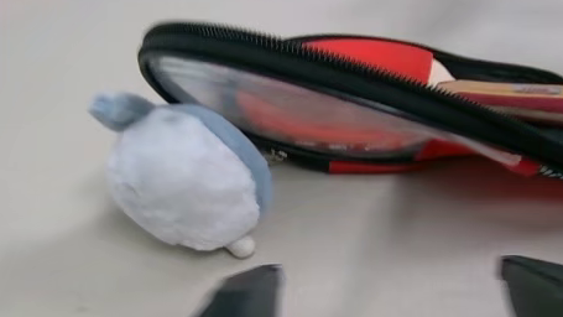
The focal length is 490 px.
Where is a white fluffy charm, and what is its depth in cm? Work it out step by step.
Pixel: (188, 177)
Edge pixels: (107, 161), (272, 190)
Span in pixels = sqrt((272 - 107)^2 + (190 - 161)^2) = 168 px
Actual span: about 6.8 cm
Depth = focal length * actual span / span in pixels = 490 * 6.8 / 168 = 19.8 cm
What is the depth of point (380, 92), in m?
0.14
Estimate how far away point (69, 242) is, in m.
0.23
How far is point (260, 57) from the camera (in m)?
0.14
